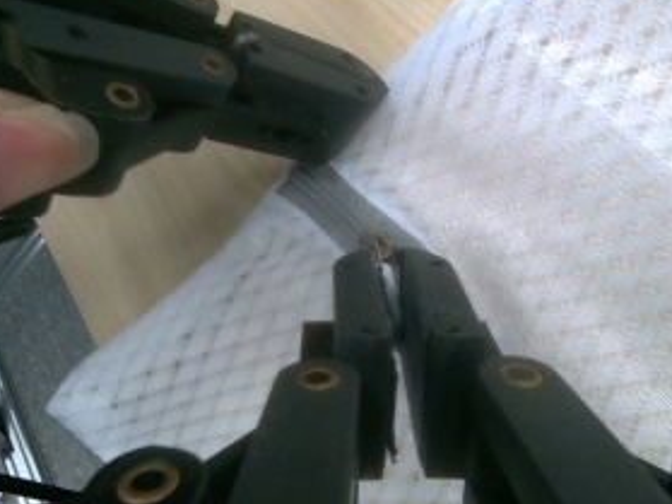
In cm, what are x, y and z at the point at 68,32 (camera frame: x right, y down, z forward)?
(-4.1, -3.3, 8.0)

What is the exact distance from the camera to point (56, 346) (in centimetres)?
116.5

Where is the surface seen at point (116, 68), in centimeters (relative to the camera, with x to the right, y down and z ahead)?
(-3.4, -2.9, 8.2)

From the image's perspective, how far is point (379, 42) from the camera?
0.147 metres

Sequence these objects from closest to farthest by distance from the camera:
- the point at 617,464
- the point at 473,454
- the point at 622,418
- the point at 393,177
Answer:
the point at 617,464
the point at 473,454
the point at 622,418
the point at 393,177

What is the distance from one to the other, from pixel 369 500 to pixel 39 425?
4.151ft

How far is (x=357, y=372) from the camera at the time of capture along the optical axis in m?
0.070

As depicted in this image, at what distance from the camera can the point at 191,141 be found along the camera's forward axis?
4.14 inches

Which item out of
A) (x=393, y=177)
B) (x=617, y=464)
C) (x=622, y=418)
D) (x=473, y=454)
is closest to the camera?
(x=617, y=464)

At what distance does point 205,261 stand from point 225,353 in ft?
0.108

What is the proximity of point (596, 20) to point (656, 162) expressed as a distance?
3.5 cm

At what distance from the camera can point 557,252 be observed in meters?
0.116

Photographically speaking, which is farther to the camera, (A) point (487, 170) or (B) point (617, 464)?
(A) point (487, 170)

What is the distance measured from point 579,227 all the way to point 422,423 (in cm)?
6.3

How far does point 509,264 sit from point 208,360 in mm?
81

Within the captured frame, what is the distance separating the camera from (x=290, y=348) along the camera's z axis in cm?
13.5

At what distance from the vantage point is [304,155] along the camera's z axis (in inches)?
5.25

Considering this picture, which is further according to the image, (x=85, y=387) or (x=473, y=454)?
(x=85, y=387)

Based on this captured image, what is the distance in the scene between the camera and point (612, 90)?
11.5 cm

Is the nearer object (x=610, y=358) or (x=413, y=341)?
(x=413, y=341)

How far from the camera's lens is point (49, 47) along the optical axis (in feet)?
0.247

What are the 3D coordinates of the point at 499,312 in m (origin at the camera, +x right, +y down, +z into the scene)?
(0.038, 0.014, 0.120)
